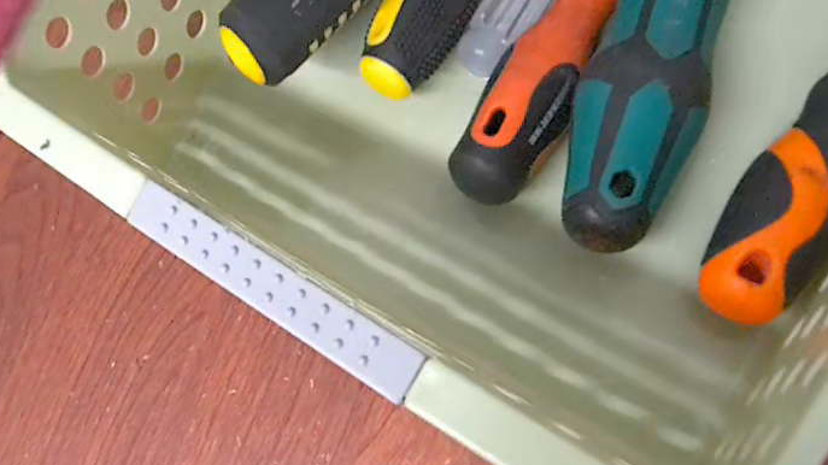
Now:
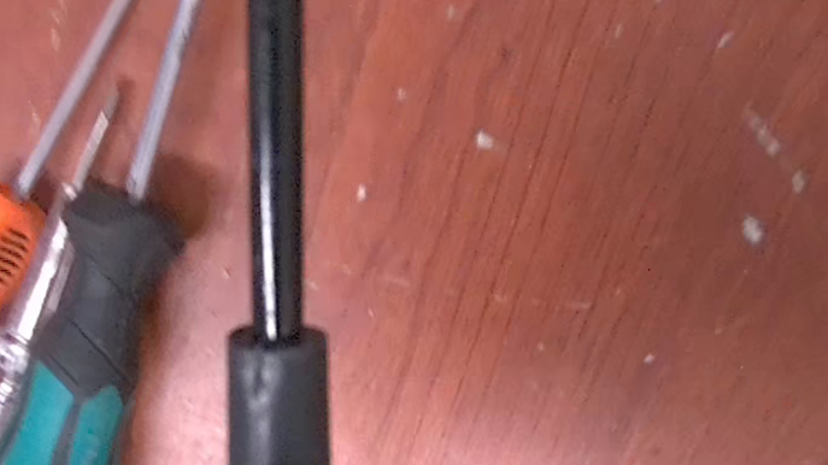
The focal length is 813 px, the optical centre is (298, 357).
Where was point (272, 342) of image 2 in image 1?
moved
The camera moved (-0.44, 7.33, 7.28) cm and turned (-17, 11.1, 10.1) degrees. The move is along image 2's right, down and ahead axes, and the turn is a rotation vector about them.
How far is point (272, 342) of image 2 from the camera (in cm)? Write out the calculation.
Same point in image 1: it moved, so can't triangulate
Estimated depth ≈ 6.8 cm
